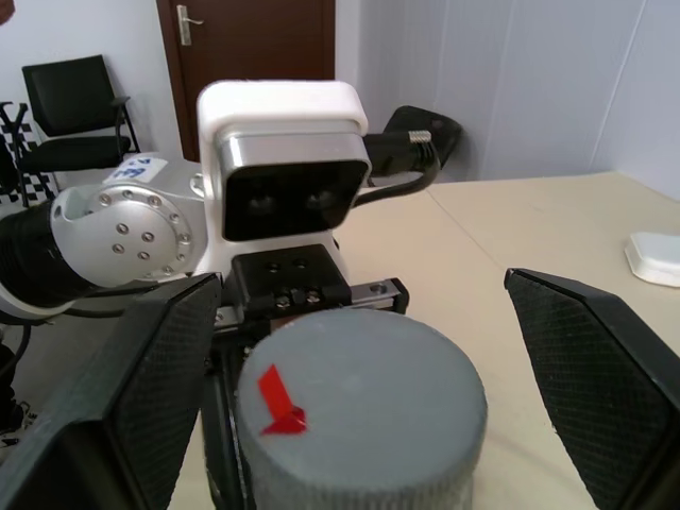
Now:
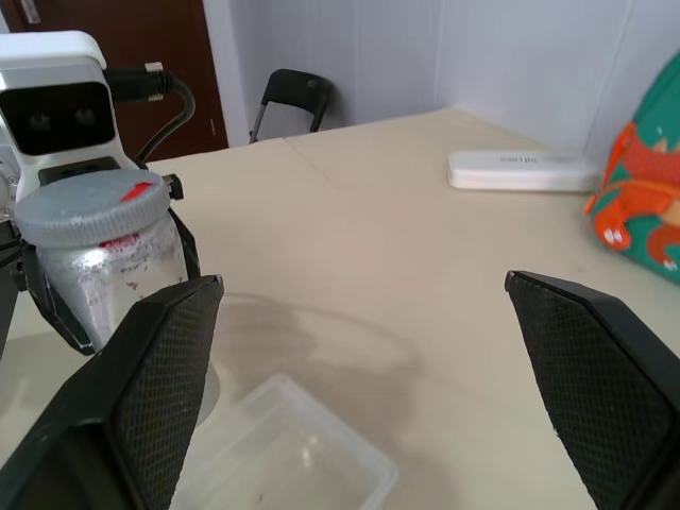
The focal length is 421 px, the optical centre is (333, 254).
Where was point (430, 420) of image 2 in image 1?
out of view
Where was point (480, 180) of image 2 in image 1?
[679, 275]
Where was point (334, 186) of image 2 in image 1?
[486, 254]
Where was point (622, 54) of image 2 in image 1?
out of view
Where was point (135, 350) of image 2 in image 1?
on the gripper
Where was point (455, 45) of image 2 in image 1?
[632, 102]
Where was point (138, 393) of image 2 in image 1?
on the gripper
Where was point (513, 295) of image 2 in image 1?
on the gripper
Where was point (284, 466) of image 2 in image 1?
out of view
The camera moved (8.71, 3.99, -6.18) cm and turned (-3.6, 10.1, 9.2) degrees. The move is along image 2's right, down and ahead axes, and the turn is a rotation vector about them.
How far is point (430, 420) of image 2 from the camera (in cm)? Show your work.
Match in image 1: out of view, so can't triangulate
Estimated depth ≈ 27.9 cm
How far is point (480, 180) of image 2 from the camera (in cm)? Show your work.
Match in image 1: (679, 275)
Lens distortion: too large to triangulate
Estimated depth ≈ 56.2 cm
